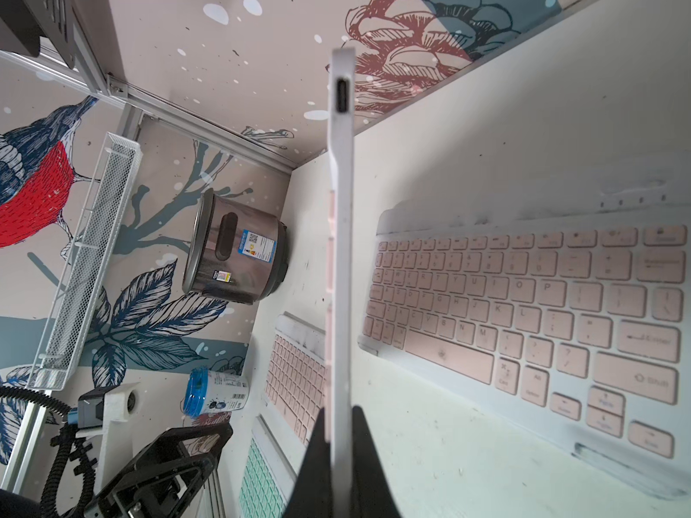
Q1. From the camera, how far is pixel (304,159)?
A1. It's roughly 728 mm from the lens.

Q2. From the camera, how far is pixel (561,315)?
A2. It's roughly 173 mm from the lens.

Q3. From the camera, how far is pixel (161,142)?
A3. It's roughly 648 mm from the lens.

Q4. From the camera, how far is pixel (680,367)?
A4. It's roughly 133 mm from the lens.

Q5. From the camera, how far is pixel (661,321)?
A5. It's roughly 141 mm from the lens.

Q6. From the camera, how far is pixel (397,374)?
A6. It's roughly 284 mm from the lens.

